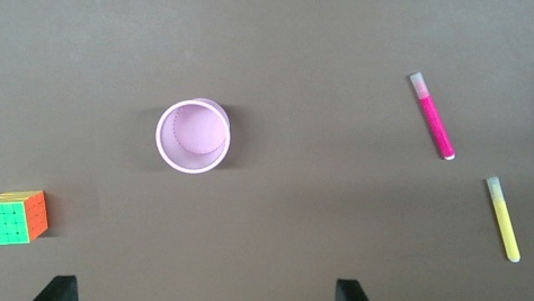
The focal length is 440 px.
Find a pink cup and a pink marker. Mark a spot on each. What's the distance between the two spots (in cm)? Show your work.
Pink cup: at (194, 135), depth ~ 61.7 cm
Pink marker: at (432, 115), depth ~ 60.4 cm
Offset across the image ~ 33.2 cm
Depth offset = 61.7 - 60.4 = 1.3 cm
Distance = sqrt(offset across the image**2 + depth offset**2) = sqrt(33.2**2 + 1.3**2) = 33.2 cm
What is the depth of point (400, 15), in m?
0.590
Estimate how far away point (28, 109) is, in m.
0.628
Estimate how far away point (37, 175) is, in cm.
64.3
